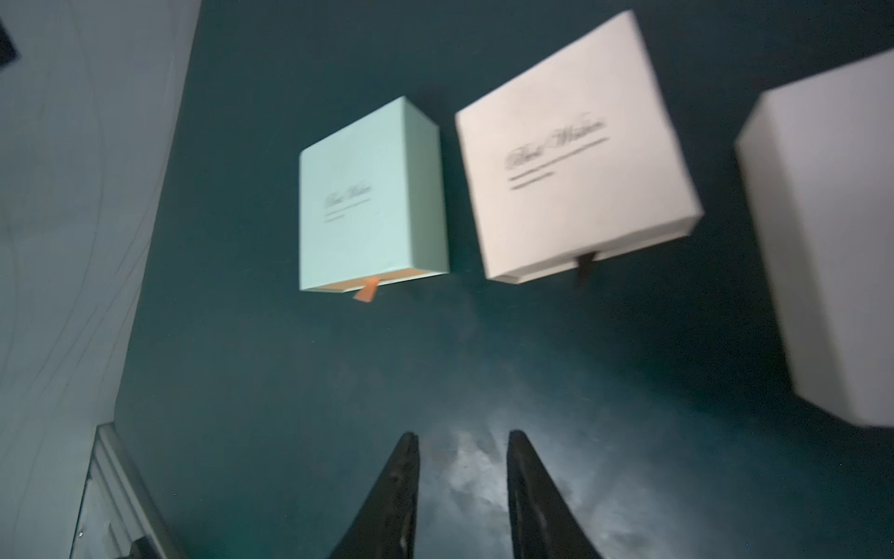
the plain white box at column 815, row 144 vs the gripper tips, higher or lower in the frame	higher
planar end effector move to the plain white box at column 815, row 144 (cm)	10.4 right, 7.9 up
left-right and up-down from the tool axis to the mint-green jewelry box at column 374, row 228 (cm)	4.8 left, 3.1 up
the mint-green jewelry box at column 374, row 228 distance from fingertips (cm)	12.3
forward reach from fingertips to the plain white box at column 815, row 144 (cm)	3.8
